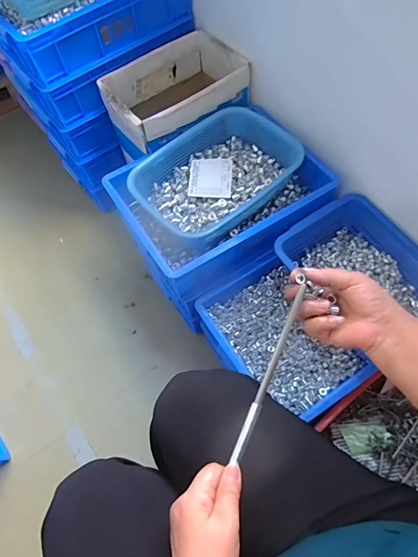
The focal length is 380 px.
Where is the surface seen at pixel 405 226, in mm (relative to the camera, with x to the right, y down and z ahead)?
(385, -101, 740)

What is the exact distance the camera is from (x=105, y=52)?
0.85 metres

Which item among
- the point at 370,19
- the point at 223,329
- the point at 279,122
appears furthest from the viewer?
the point at 279,122

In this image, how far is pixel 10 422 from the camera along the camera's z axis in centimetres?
88.3

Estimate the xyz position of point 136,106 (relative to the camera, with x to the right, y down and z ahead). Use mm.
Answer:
(-185, -437, 957)

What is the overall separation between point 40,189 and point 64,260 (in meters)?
0.35

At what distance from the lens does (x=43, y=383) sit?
917 millimetres

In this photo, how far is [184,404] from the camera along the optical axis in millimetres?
492

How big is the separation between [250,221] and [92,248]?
1.734ft

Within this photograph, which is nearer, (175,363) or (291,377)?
(291,377)

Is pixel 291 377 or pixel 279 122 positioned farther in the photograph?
pixel 279 122

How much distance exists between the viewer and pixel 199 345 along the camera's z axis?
93.3 centimetres

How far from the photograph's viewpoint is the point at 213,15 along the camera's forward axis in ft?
2.75

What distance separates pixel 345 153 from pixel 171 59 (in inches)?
19.51

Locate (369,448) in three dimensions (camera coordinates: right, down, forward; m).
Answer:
(0.295, 0.312, 0.692)

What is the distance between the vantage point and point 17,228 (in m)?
1.19

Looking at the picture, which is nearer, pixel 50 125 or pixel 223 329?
pixel 223 329

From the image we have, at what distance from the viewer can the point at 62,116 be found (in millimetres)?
881

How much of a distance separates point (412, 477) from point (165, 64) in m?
1.03

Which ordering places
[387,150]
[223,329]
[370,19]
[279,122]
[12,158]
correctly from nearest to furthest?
1. [370,19]
2. [387,150]
3. [223,329]
4. [279,122]
5. [12,158]

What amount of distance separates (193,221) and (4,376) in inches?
24.37

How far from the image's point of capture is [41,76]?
0.79 meters

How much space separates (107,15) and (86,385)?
82.5cm
